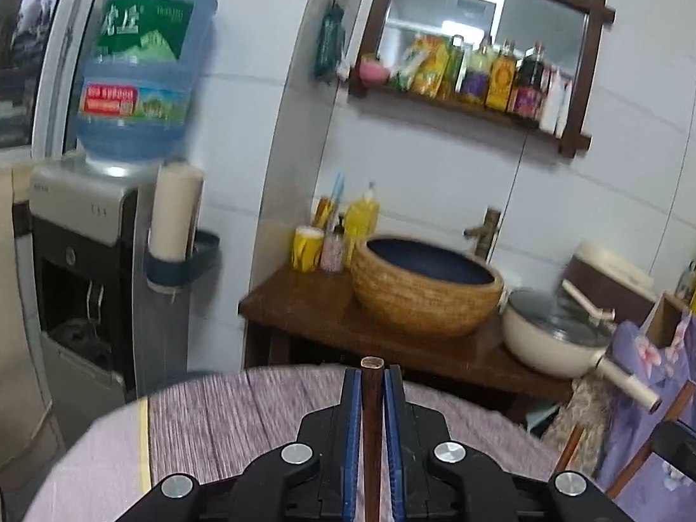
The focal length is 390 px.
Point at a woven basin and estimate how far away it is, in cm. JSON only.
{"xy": [418, 285], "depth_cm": 79.1}
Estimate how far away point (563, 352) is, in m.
0.750
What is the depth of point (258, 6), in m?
0.677
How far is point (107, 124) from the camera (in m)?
0.567
